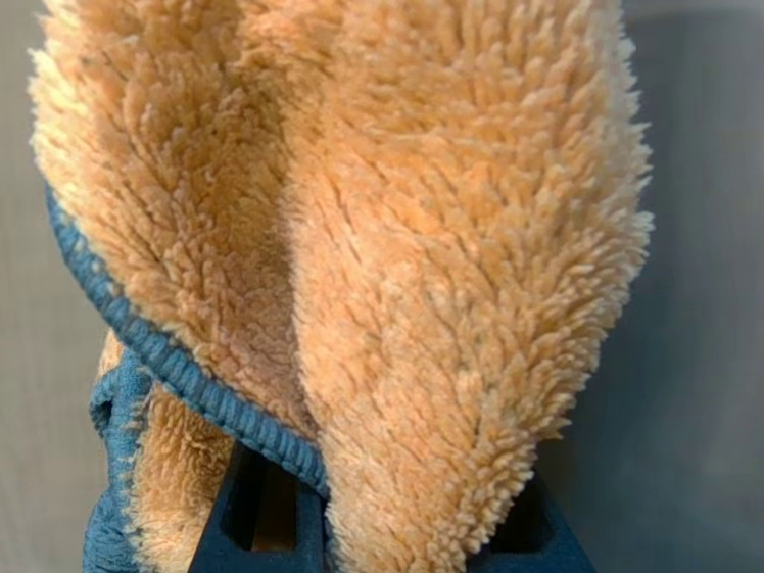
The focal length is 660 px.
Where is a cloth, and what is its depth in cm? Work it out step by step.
Location: (371, 287)
Edge pixels: (113, 329), (610, 329)
Size in the image = 610 - 113 = 497 px
Physical size ≈ 5.4 cm
Depth = focal length × physical size / size in the image = 660 × 5.4 / 497 = 7.2 cm
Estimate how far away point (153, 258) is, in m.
0.072
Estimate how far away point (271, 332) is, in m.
0.080
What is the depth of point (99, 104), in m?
0.066
